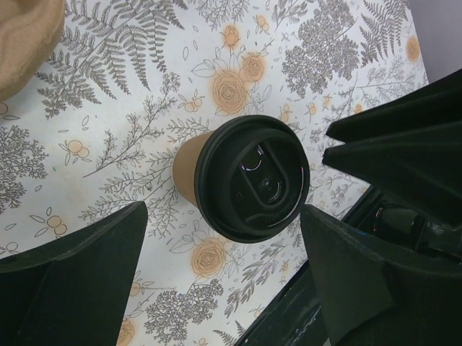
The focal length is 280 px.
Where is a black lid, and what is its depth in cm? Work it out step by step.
Location: (253, 171)
Opposite edges: (251, 115), (251, 242)
Size in pixels = 242 - 115 = 127 px
Physical size: about 8.6 cm
Distance from the camera = focal length * physical size / size in pixels = 280 * 8.6 / 127 = 19.0 cm
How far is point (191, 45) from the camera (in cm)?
26.5
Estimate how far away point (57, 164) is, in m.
0.22
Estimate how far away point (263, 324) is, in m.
0.34
